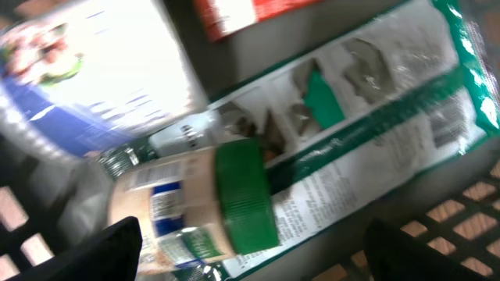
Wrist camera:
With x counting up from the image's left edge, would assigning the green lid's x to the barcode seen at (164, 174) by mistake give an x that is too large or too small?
too large

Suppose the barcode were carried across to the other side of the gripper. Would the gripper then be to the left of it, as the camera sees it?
yes

